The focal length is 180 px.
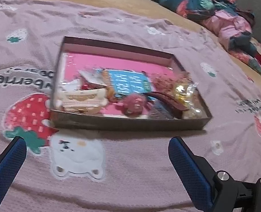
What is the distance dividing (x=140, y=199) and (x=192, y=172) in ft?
0.512

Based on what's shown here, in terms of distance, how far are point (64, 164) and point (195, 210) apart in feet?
0.689

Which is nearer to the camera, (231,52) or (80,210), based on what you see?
(80,210)

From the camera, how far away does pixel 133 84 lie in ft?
1.222

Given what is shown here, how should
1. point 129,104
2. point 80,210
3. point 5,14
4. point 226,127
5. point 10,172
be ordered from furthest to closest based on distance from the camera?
point 5,14 > point 226,127 > point 129,104 > point 80,210 > point 10,172

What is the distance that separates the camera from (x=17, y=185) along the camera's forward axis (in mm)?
161

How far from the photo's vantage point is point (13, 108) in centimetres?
23.3

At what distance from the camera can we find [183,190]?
23.9cm

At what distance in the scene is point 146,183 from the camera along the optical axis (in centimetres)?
23.1

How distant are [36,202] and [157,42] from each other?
1.819ft

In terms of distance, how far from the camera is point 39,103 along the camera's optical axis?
261mm

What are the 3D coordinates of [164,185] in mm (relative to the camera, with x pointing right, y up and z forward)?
(54, -117, 237)

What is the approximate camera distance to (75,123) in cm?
24.5

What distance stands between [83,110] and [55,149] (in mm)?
72

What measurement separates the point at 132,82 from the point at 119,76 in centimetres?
3.1

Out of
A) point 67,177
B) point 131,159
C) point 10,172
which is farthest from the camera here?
point 131,159

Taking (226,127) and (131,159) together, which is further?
(226,127)

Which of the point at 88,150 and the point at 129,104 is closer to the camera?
the point at 88,150

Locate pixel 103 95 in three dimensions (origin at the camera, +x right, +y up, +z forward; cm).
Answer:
(-4.1, 1.6, 26.1)

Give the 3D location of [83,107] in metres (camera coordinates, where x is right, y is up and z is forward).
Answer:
(-0.069, -0.002, 0.252)

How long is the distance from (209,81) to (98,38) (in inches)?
13.86

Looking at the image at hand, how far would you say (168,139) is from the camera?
30.1 cm

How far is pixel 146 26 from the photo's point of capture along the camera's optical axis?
0.634 m
